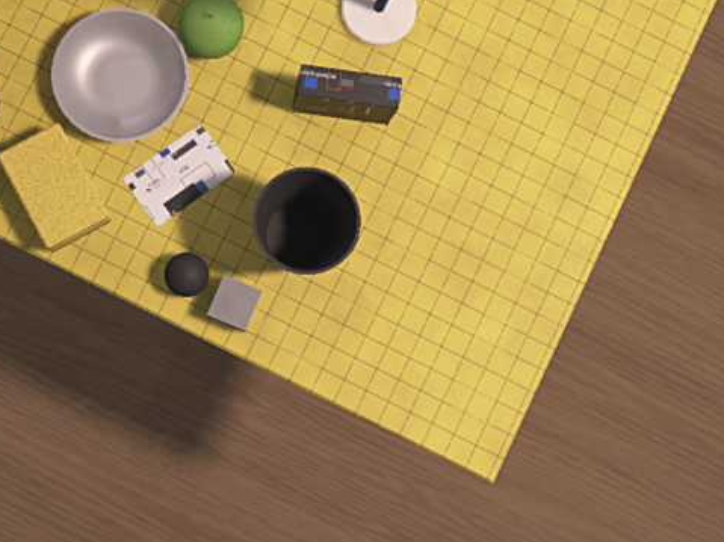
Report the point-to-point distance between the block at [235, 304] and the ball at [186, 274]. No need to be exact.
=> 5 centimeters.
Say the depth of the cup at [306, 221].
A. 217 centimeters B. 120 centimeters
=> B
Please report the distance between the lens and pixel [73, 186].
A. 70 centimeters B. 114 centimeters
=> B
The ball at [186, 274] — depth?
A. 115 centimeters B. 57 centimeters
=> A
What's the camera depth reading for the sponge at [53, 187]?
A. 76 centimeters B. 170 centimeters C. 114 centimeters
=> C
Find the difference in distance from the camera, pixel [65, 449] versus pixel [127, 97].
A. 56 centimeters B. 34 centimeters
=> A
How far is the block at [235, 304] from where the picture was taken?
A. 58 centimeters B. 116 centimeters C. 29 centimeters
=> B
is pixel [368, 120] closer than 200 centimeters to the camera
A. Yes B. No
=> A
